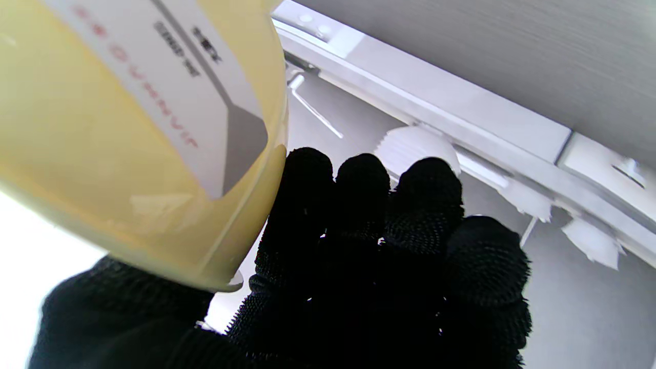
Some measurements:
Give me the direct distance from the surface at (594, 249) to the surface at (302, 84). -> They're about 16.9 inches apart.
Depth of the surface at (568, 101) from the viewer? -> I'd estimate 12.6 inches.
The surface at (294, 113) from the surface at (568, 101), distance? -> About 13.2 inches, straight-line.
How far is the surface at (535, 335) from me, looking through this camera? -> Looks like 12.3 inches.
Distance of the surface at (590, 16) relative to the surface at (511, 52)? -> Close to 3.3 inches.
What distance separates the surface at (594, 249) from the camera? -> 12.8 inches, roughly.
